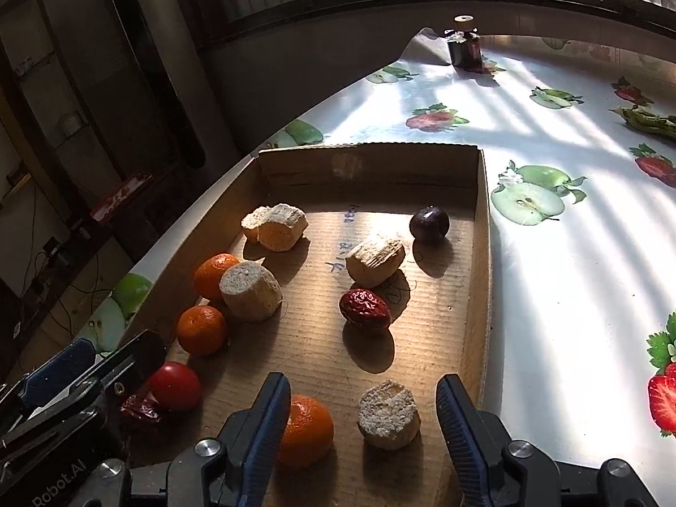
1. If the red tomato located at (176, 385) slid sideways at a constant speed, which way, left or right, would get it out of the photo later?
[A] right
[B] left
A
2. From the camera's view, which side of the orange located at (306, 429) should I push, right or left, to slide it toward the dark plum?
[A] right
[B] left
B
3. Suppose the beige chunk were placed in the dark plum's spot. Would it appear larger in the camera image than it does now?
[A] yes
[B] no
B
4. Scanning this photo from top to bottom, which of the dark plum or the orange located at (306, 429) do you reach last?
[A] the orange
[B] the dark plum
A
5. Camera's view: is leftward or rightward the way to push the beige chunk so it ends up touching the red tomato located at (176, 385)?
[A] rightward
[B] leftward
B
6. At a constant speed, which of the beige chunk or the dark plum would the camera reach later if heading straight for it?
[A] the dark plum
[B] the beige chunk
A
